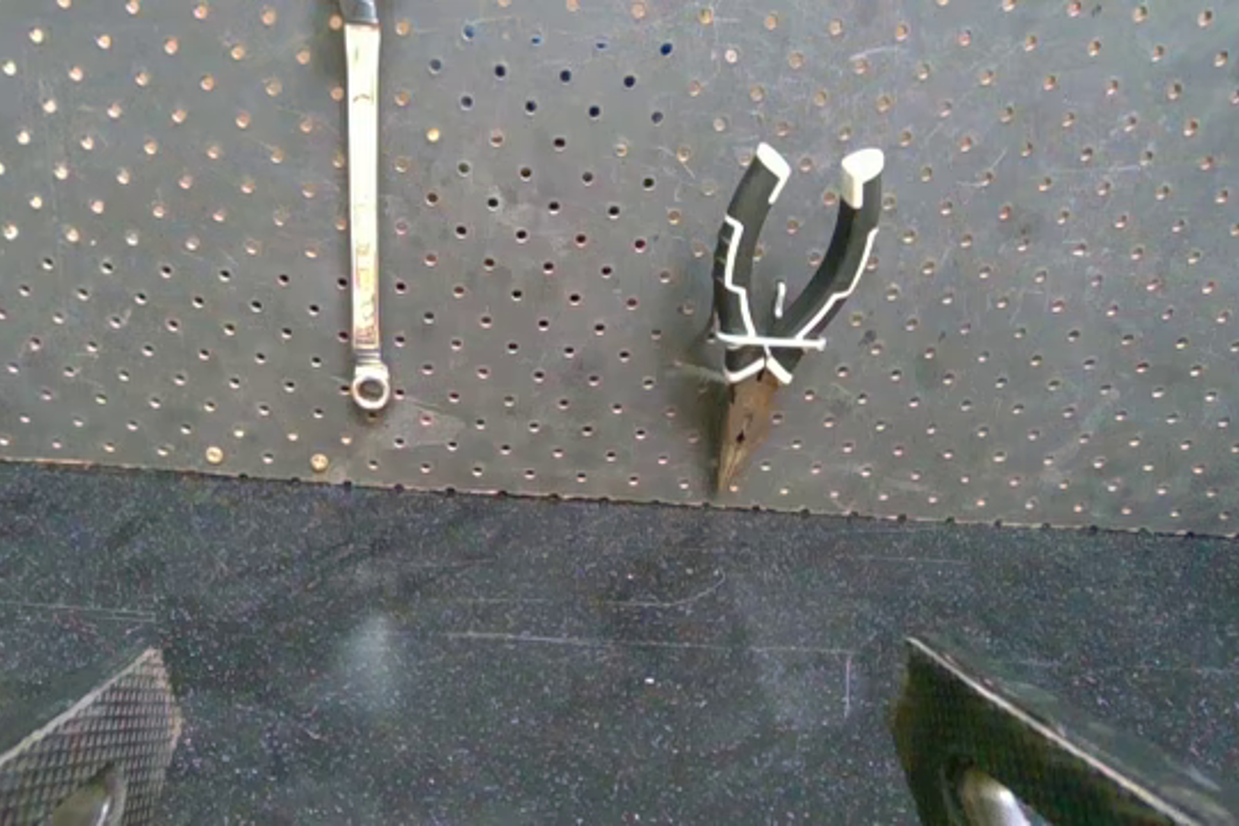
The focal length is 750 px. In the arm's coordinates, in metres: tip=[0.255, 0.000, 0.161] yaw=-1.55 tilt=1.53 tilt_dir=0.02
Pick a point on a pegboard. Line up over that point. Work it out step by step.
Pegboard: pixel (74, 157)
Spot straight below the gripper: below the picture
Gap right in the picture ≈ -0.201 m
Gap up in the picture ≈ 0.244 m
Picture right, in the arm's axes = (cos(yaw), sin(yaw)) = (cos(-1.55), sin(-1.55)) = (0.021, -1.000)
Picture up, in the arm's axes = (-sin(yaw), cos(yaw)) = (1.000, 0.021)
Move = gap right × picture right + gap up × picture up = -0.201 × (0.021, -1.000) + 0.244 × (1.000, 0.021) = (0.240, 0.206) m
New position = tip + move = (0.255, 0.000) + (0.240, 0.206) = (0.495, 0.206) m
Length of the move = √(0.240² + 0.206²) = 0.316 m
Lined up to begin with (within 0.02 m)? 0.316 ≥ 0.02, so no
